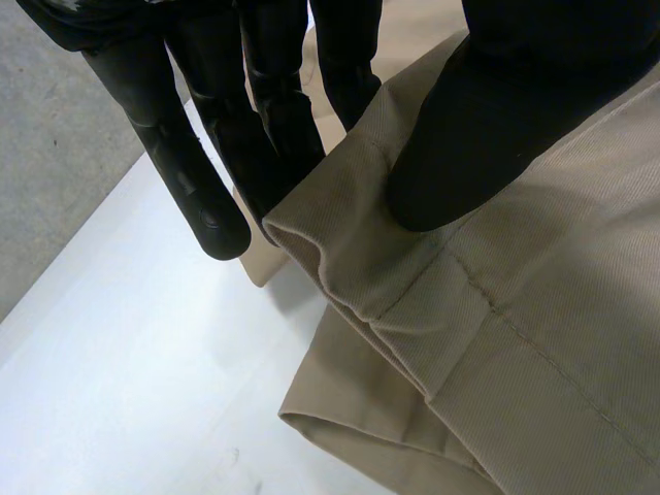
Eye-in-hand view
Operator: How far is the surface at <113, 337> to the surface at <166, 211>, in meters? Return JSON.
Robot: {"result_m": 0.163}
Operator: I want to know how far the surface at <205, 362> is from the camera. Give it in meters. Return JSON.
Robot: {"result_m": 0.268}
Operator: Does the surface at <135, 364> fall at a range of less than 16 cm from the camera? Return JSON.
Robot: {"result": false}
